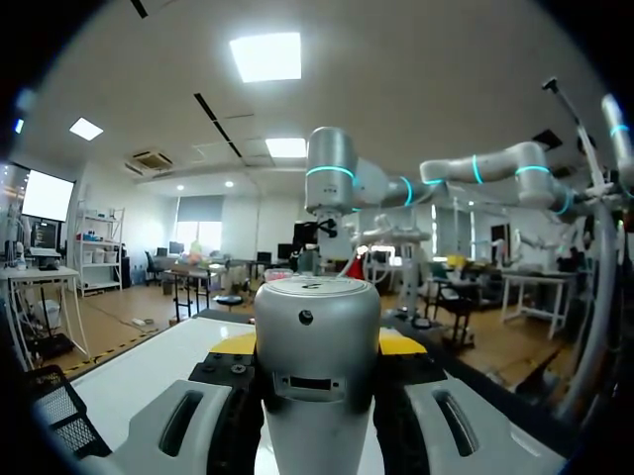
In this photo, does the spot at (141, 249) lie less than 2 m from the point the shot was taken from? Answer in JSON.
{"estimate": false}
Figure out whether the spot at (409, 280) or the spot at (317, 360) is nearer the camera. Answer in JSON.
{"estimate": "spot at (317, 360)"}
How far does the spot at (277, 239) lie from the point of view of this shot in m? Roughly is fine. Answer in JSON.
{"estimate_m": 5.0}
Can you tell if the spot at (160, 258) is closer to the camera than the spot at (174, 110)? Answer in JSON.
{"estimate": false}
